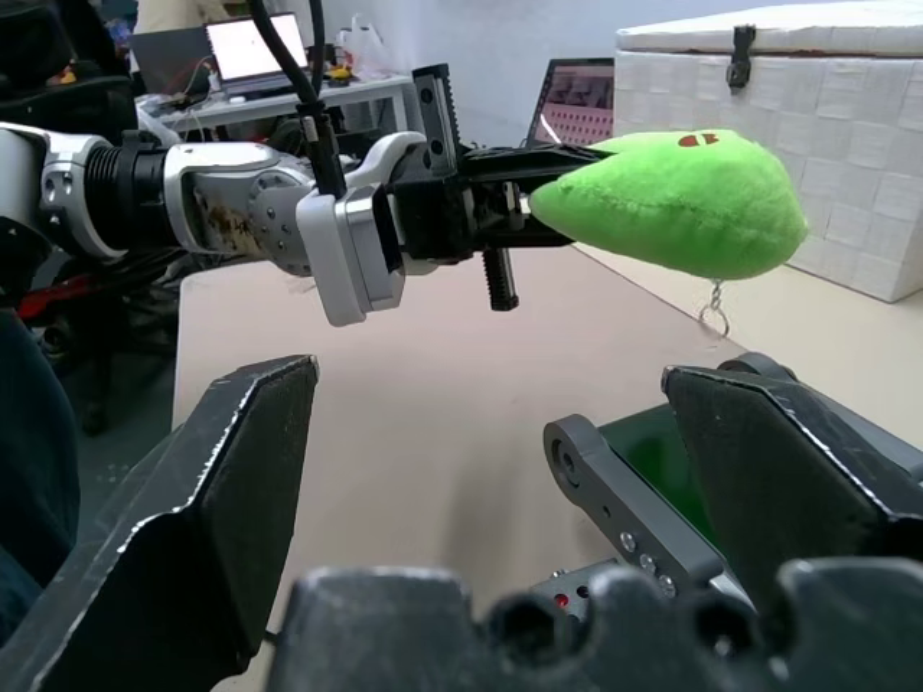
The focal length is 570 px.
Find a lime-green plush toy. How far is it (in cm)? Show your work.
Pixel: (697, 202)
Edges: (584, 167), (806, 228)
Size in pixels = √((806 − 584)² + (228 − 167)²) = 230 px
Real size ≈ 7.0 cm
Depth = focal length × real size / size in pixels = 570 × 7.0 / 230 = 17.3 cm
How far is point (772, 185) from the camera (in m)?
0.164
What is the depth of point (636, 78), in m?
0.578
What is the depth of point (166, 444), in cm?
6.4
